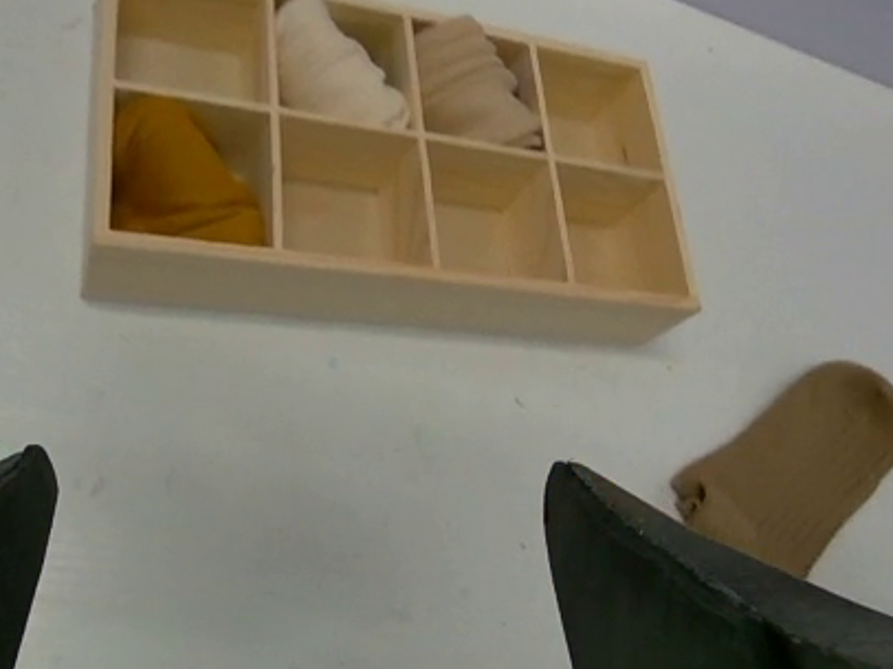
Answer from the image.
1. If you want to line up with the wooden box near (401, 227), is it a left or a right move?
Right
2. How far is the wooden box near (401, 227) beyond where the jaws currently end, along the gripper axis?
26cm
